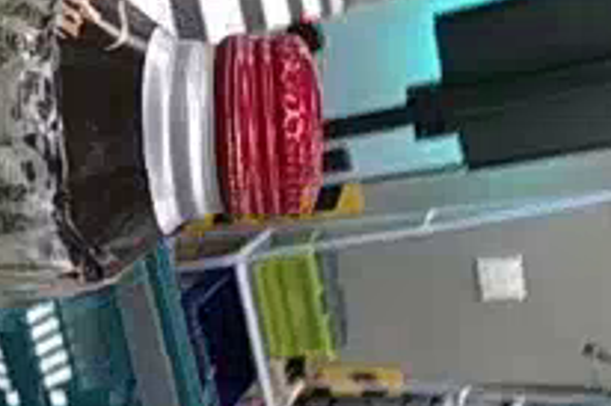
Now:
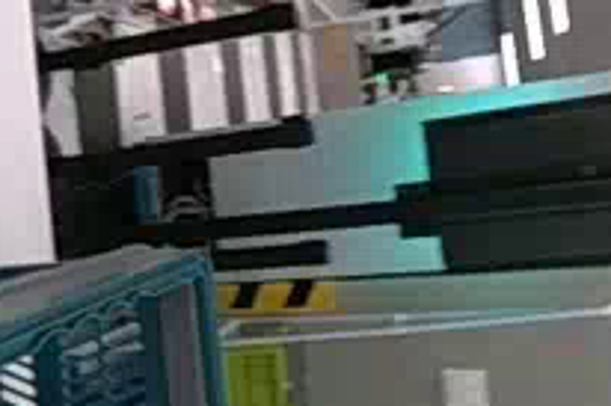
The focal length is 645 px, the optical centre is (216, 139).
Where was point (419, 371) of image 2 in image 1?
[453, 267]
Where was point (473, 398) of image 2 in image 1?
[512, 286]
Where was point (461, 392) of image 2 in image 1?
[498, 282]
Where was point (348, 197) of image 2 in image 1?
[368, 97]
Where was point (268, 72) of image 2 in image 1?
out of view
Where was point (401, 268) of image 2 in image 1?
[422, 167]
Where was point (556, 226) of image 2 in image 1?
[580, 114]
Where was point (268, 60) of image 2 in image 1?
out of view
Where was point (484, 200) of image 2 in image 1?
[501, 94]
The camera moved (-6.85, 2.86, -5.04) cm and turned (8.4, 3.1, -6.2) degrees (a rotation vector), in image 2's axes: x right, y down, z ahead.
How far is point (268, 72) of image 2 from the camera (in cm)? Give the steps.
Same point in image 1: out of view, so can't triangulate
Depth by eye ~ 488.5 cm
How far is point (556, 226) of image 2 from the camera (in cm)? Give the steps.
Same point in image 1: (580, 114)
Lens distortion: small
Corrected for the turn = (580, 114) rotated by (-8.4, -3.1, 6.2) degrees = (534, 245)
Shift in x = 534 - 556 = -22 px
Pixels from centre = 534 - 216 = 318 px
Depth = (focal length * move right - pixels from centre * move ahead) / shift = (645 * (-6.85) - 318 * (-5.04)) / (-22) = (-4418.25 - (-1602.72)) / (-22) = -2815.53 / (-22) = 128.0 cm
